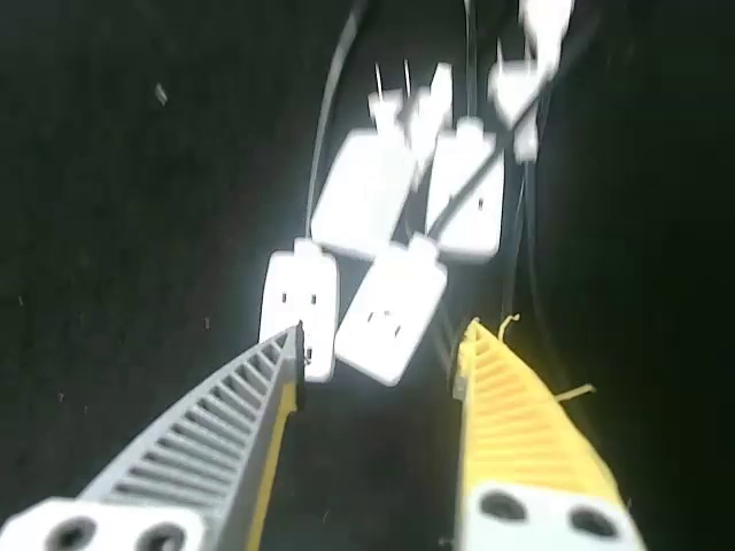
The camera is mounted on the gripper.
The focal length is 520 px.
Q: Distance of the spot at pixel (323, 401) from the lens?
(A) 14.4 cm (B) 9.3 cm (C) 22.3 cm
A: (C) 22.3 cm
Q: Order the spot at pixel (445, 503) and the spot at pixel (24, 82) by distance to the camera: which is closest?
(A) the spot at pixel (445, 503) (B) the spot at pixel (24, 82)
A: (A) the spot at pixel (445, 503)
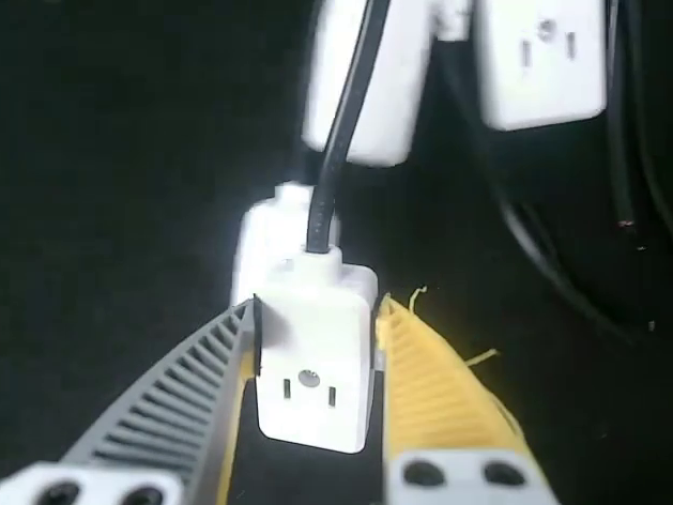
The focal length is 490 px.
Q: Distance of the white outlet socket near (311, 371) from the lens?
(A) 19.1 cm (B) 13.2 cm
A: (B) 13.2 cm
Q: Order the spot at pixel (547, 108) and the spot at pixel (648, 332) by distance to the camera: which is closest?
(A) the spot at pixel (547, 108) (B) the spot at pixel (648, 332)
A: (A) the spot at pixel (547, 108)
